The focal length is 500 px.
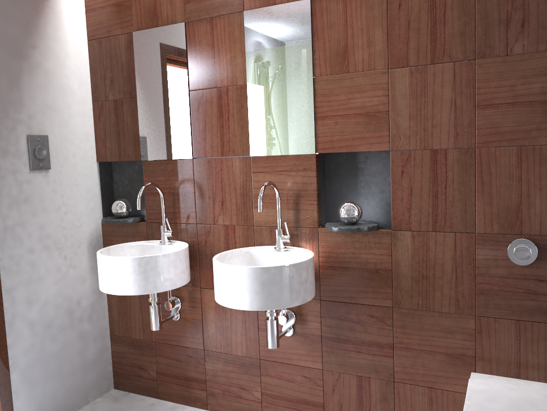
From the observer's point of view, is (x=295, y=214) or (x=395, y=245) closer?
(x=395, y=245)

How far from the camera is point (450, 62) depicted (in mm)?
1862

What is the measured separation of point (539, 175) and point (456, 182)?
11.0 inches

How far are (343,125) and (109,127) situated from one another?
1.28 meters

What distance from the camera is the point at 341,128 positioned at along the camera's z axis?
207 centimetres

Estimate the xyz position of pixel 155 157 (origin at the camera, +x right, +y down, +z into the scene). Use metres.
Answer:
(-0.59, -0.24, 2.50)

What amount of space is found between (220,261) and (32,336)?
1.01 m

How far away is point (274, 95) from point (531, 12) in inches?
39.7

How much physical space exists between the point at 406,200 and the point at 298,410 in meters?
1.09

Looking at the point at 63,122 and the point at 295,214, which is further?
the point at 63,122

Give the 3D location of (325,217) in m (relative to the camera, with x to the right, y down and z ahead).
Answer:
(0.23, 0.05, 2.25)

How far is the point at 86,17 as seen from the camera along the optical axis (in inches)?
103

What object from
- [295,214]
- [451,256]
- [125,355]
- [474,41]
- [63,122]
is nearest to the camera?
[474,41]

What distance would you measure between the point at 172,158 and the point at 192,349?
3.17ft

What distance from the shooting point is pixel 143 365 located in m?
2.70

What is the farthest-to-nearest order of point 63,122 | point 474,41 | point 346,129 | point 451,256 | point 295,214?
1. point 63,122
2. point 295,214
3. point 346,129
4. point 451,256
5. point 474,41

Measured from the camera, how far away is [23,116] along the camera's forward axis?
2.29 metres

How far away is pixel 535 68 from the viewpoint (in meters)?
1.73

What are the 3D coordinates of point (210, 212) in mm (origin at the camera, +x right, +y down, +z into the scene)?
(-302, 31, 2399)

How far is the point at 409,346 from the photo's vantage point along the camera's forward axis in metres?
2.04

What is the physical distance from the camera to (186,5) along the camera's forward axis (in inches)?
91.6

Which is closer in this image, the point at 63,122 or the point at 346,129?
the point at 346,129

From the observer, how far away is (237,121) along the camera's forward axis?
228 cm
